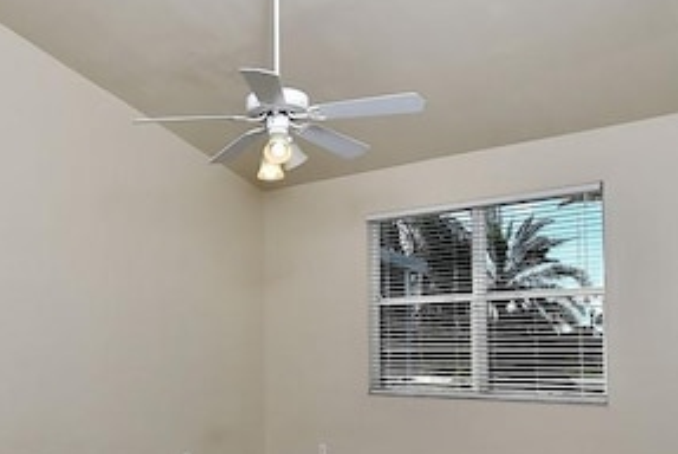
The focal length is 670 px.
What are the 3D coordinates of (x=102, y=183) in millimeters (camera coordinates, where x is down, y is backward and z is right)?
(-303, -4699, -1713)

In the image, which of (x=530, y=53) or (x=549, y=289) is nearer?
(x=530, y=53)

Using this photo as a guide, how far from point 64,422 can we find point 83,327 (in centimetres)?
66

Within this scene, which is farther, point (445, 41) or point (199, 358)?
point (199, 358)

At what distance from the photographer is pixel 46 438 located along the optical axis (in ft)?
13.1

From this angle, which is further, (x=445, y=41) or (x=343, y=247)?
(x=343, y=247)

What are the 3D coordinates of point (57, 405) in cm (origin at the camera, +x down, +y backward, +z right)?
(119, -412, -189)

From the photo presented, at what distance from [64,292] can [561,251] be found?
3.46 metres

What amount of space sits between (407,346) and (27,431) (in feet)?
9.85

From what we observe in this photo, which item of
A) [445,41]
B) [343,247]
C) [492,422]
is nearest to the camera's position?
[445,41]

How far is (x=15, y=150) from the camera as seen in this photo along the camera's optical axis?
413 centimetres

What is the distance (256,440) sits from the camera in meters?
5.80

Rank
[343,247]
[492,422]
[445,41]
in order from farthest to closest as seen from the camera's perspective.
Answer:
[343,247], [492,422], [445,41]

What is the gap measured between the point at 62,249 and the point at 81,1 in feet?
5.05

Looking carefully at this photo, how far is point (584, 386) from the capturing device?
4734 millimetres

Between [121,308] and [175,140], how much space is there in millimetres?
1453

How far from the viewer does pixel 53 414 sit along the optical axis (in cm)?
408

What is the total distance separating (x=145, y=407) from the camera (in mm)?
4745

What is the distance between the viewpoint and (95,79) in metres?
4.68

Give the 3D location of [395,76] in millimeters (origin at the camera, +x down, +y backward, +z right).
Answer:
(-897, -4456, 311)

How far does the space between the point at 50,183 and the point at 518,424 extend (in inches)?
144

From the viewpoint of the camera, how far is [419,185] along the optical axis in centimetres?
556

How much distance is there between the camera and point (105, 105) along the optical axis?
4788mm
